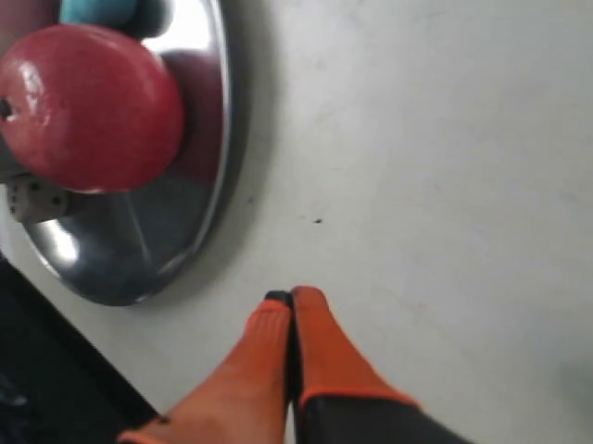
The off-center distance of the plate at pixel (168, 240) from the gripper centerline is 6.9cm left.
Measured along the approach axis, the fingertips are short of the plate at pixel (168, 240) by 13.0cm.
